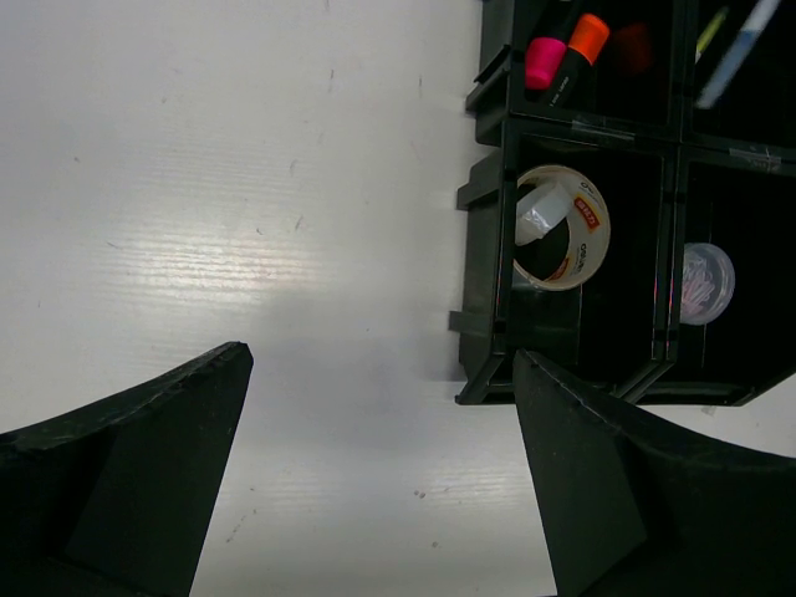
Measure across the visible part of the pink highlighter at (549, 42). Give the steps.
Actual size ≈ 2.3 cm
Endpoints: (537, 37), (566, 49)
Size in the image = √((566 − 537)² + (49 − 37)²) = 31 px
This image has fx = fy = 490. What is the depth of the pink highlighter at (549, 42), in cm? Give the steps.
Distance = focal length × actual size ÷ size in the image = 490 × 2.3 ÷ 31 = 36.4 cm
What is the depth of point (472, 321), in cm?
31.6
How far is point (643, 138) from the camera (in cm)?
30.6
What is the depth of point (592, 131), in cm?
29.7
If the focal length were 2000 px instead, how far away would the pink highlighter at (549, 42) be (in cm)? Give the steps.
Distance = focal length × actual size ÷ size in the image = 2000 × 2.3 ÷ 31 = 148.4 cm
